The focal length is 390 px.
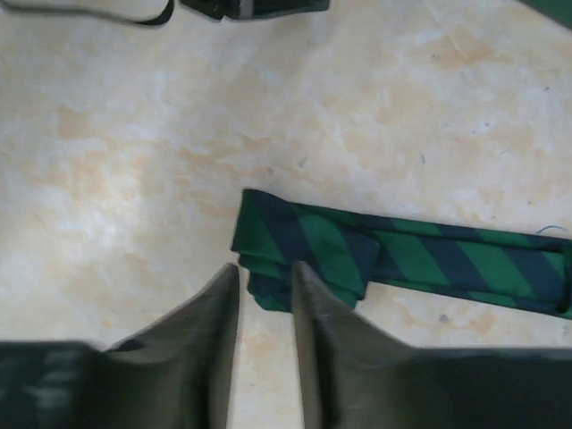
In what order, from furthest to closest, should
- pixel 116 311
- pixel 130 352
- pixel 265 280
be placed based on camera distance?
pixel 116 311
pixel 265 280
pixel 130 352

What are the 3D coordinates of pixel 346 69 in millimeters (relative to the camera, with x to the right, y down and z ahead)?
(47, -115, 307)

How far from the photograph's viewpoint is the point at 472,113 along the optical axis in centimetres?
29.9

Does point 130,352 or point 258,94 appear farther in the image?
point 258,94

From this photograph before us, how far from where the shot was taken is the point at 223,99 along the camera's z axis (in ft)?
1.01

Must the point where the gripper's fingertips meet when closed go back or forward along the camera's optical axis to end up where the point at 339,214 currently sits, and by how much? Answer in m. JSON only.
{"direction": "forward", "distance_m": 0.141}

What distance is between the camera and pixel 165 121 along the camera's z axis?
1.006 feet

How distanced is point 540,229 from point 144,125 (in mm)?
312

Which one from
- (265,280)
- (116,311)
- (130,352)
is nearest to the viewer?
(130,352)

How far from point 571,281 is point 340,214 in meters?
0.16

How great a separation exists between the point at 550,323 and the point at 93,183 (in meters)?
0.36

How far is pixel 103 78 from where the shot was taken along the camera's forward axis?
314 mm

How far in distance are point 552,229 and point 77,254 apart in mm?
358

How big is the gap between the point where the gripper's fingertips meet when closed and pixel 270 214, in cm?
11.5

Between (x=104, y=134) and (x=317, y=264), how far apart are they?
20.0cm

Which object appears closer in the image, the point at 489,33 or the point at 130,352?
the point at 130,352

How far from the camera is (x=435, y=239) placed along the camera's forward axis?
275mm

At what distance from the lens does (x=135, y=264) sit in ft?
0.96

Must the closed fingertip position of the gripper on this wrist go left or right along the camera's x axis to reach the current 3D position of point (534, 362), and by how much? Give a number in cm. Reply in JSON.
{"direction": "right", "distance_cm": 2.9}

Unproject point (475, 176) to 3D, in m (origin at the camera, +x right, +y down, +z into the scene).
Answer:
(0.142, -0.028, 0.292)

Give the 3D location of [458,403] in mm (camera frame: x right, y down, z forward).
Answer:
(15, 16, 33)

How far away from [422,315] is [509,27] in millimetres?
236

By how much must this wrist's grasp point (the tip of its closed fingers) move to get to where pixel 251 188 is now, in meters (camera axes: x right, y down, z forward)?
(-0.019, -0.042, 0.148)

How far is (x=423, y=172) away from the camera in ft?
0.96

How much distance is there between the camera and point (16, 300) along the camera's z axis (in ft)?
0.96

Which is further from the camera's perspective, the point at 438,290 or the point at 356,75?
the point at 356,75

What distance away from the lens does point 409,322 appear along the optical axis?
0.918ft
